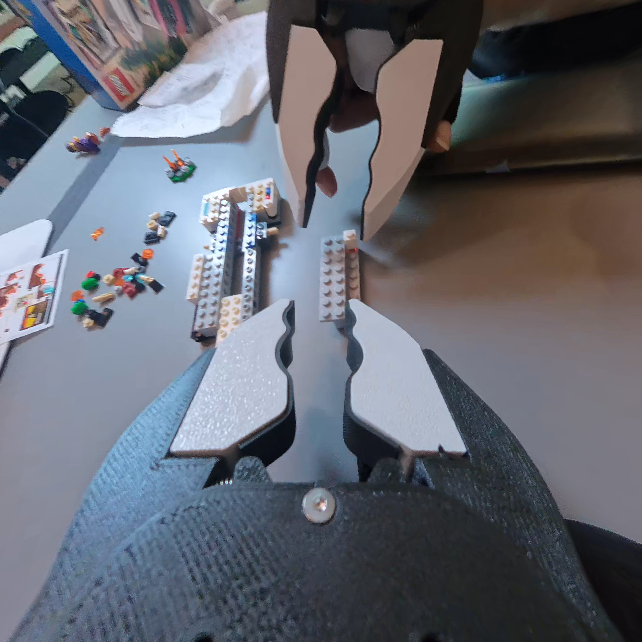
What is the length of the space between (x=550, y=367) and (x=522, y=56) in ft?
0.850

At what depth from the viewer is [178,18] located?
1.382 ft

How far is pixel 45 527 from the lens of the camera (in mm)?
163

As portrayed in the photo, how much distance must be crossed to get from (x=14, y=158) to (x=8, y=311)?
215.3 centimetres

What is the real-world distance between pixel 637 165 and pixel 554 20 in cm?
14.4

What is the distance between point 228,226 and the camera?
220 millimetres

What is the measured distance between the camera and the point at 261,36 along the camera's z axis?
38.7cm

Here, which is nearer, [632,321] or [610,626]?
[610,626]

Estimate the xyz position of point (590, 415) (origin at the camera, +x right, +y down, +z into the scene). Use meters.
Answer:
(0.124, 0.044, 0.125)

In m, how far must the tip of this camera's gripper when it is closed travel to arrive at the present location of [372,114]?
0.139

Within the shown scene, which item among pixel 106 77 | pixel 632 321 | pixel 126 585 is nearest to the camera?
pixel 126 585

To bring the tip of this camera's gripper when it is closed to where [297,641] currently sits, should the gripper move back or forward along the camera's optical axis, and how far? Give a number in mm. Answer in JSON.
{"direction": "back", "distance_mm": 108}

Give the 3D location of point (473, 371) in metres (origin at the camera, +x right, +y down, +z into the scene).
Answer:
(0.082, 0.027, 0.145)

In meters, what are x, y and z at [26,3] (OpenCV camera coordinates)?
(-0.351, -0.379, 0.321)

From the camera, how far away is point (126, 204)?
0.986ft

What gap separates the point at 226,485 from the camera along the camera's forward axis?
52 millimetres

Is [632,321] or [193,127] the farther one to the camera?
[193,127]

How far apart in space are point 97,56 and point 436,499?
0.609 metres

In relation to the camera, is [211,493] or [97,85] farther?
[97,85]

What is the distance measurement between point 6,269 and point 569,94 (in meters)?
0.541

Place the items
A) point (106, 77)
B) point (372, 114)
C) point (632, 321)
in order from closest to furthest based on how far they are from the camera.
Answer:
point (632, 321), point (372, 114), point (106, 77)

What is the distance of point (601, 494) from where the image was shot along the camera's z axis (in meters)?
0.112

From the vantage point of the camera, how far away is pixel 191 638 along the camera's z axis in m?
0.036

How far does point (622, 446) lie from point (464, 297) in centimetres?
9.4

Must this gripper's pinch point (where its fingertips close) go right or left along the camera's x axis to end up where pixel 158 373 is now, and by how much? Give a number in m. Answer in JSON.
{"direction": "left", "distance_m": 0.116}

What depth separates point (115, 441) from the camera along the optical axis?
0.583ft

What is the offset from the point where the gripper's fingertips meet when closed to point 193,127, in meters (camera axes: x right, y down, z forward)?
(-0.151, -0.220, 0.174)
